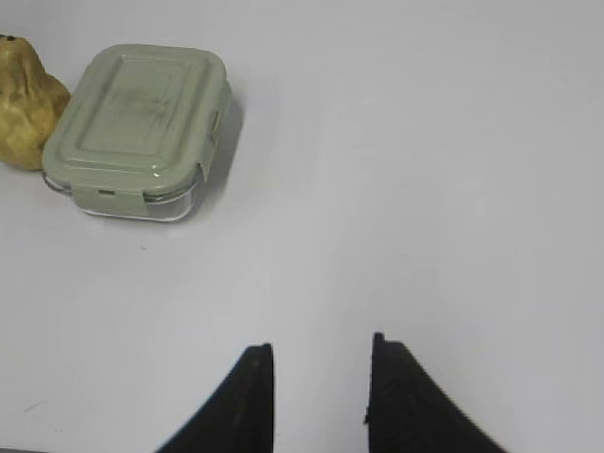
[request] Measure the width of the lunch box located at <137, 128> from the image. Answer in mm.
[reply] ~105 mm
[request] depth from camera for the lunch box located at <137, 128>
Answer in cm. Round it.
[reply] ~38 cm
